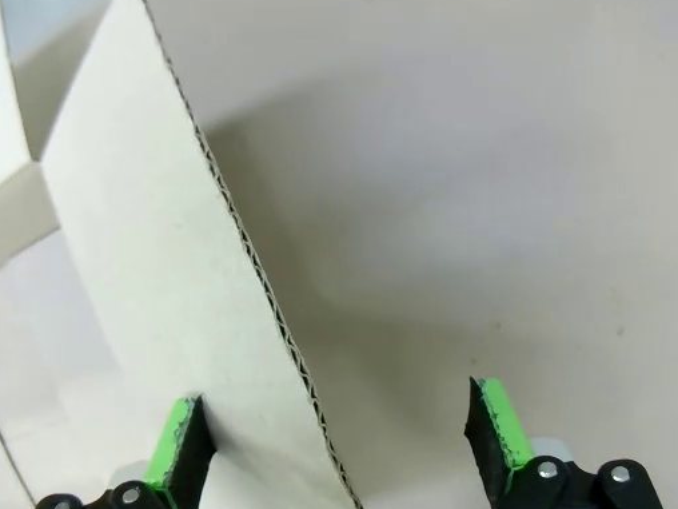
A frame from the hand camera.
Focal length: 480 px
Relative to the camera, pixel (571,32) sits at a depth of 0.26 metres.
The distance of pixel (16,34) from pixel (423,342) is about 0.37 metres.
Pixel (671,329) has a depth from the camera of 0.26 metres.
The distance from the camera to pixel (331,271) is 0.28 metres.
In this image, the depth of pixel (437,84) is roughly 0.27 metres.
